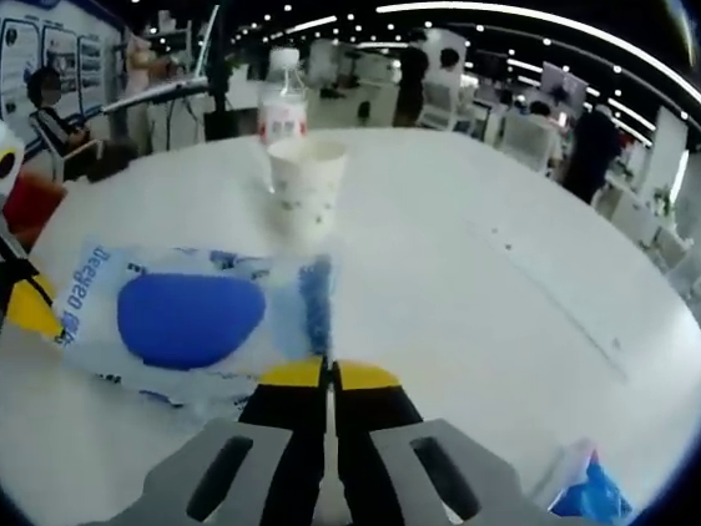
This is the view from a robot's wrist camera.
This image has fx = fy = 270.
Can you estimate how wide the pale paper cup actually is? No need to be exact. I'd estimate 59 mm.
